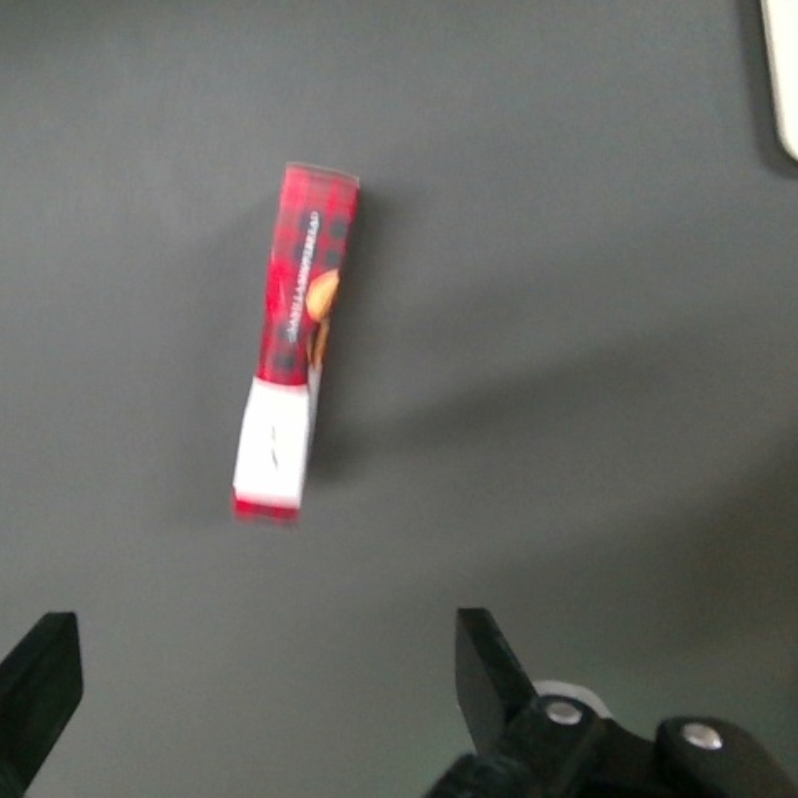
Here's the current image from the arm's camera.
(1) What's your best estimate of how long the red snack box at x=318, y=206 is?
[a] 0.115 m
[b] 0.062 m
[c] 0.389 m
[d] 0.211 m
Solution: d
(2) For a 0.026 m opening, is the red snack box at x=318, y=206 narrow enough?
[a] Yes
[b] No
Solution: b
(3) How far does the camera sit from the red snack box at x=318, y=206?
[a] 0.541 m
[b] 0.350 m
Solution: b
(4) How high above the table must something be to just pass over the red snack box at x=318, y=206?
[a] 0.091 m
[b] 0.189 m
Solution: a
